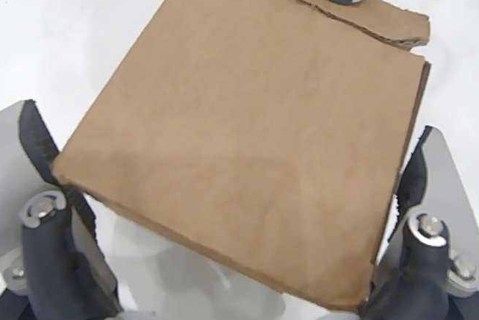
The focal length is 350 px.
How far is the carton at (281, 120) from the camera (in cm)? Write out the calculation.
Actual span ≈ 8.3 cm
Endpoints: (128, 52), (399, 174)
Span in pixels = √((399 − 128)² + (174 − 52)²) = 297 px
Depth = focal length × actual span ÷ span in pixels = 350 × 8.3 ÷ 297 = 9.8 cm
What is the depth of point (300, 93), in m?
0.098
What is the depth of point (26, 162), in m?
0.083
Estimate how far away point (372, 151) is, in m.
0.095
